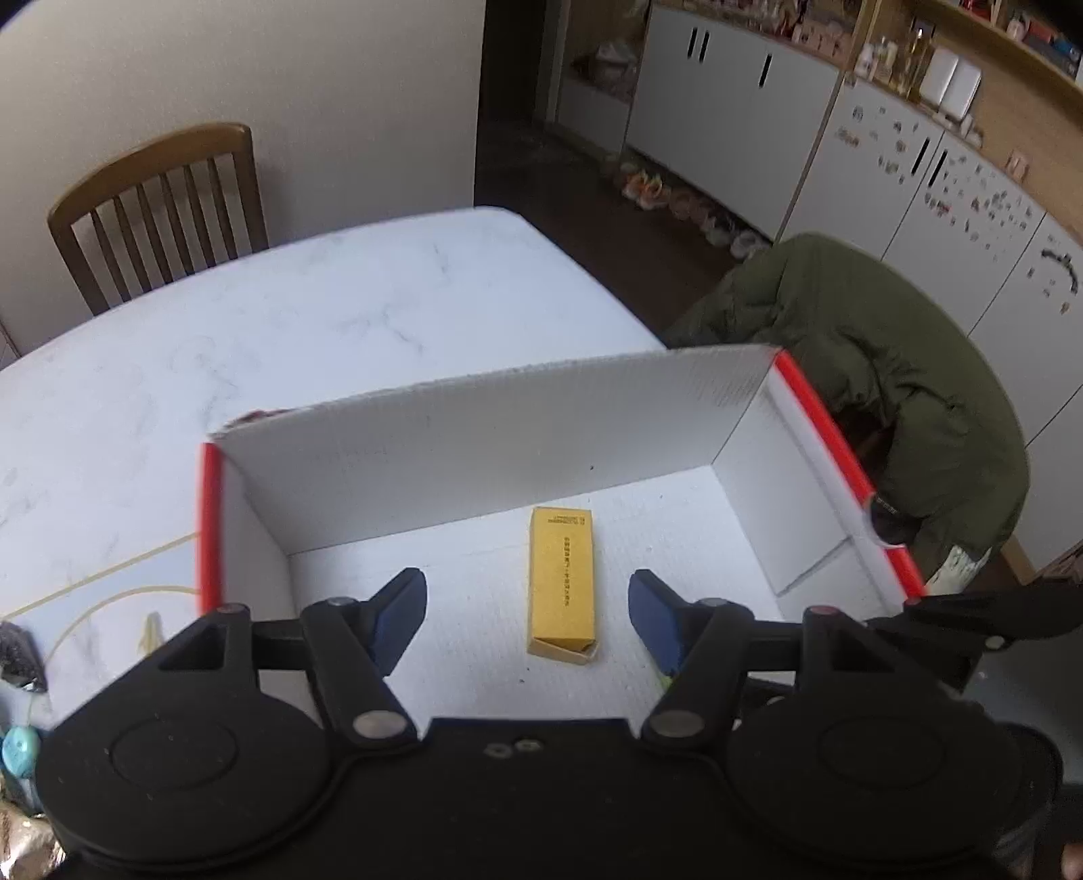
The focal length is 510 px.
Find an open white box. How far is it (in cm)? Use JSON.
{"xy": [473, 433], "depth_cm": 22.8}
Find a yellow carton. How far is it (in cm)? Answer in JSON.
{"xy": [563, 581], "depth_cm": 23.6}
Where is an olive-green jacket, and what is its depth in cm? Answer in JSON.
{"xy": [880, 365], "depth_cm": 52.4}
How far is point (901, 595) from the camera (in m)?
0.18
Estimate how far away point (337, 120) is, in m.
0.85
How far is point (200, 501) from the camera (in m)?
0.16
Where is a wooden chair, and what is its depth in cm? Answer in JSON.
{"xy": [158, 202], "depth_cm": 70.0}
